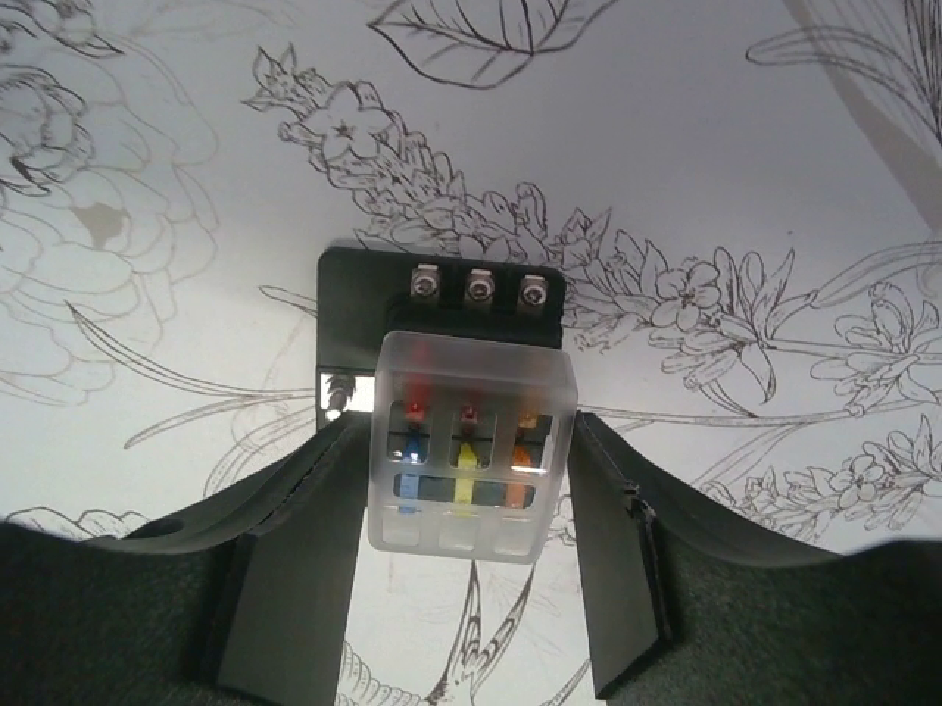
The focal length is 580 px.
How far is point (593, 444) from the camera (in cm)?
12.0
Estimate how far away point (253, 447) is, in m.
0.186
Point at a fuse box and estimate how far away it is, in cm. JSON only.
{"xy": [473, 415], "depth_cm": 14.6}
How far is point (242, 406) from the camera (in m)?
0.180
